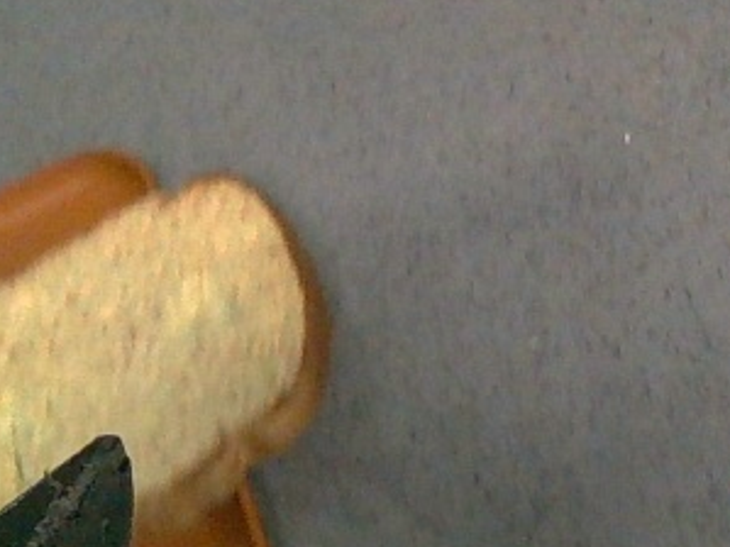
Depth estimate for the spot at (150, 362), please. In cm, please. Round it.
32 centimeters
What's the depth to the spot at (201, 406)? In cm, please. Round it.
31 centimeters
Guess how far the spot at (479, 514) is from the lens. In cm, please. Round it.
30 centimeters
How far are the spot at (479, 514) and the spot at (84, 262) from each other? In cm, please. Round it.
16 centimeters
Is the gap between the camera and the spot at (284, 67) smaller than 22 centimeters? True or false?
false
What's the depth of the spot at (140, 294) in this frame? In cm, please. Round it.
34 centimeters
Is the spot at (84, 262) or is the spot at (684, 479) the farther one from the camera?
the spot at (84, 262)
